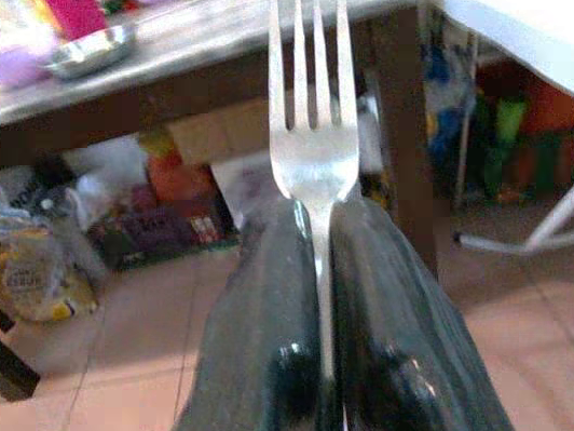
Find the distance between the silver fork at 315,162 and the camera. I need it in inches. 4.5
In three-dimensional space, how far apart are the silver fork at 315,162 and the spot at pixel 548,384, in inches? 36.9
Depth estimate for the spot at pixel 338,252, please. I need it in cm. 7.9
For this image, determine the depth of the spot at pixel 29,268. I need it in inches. 48.1
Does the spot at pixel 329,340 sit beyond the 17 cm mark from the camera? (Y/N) N
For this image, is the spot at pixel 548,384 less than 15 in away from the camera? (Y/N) N
